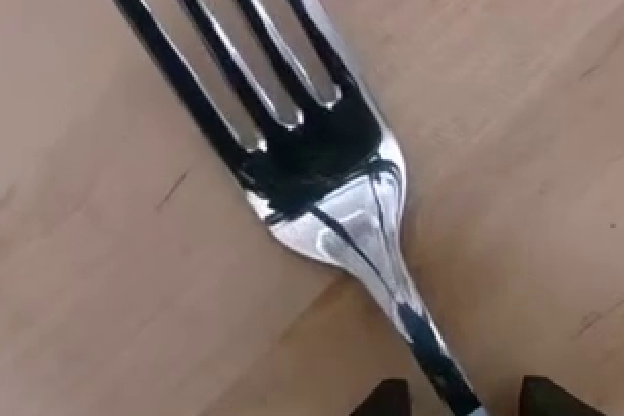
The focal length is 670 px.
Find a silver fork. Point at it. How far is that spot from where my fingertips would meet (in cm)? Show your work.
Where the fingertips would meet: pixel (474, 400), depth ≈ 10.9 cm
Silver fork: pixel (317, 170), depth ≈ 10.1 cm
Forward = object depth - fingertip depth = 10.1 - 10.9 = -0.8 cm
Right of the fingertips ≈ -2.5 cm
Down from the fingertips ≈ -3.6 cm
Straight-line distance = √(forward² + right² + down²) = √((-0.8)² + (-2.5)² + (-3.6)²) = 4.5 cm
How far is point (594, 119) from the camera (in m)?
0.105
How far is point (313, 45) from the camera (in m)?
0.100
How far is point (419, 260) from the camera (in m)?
0.105
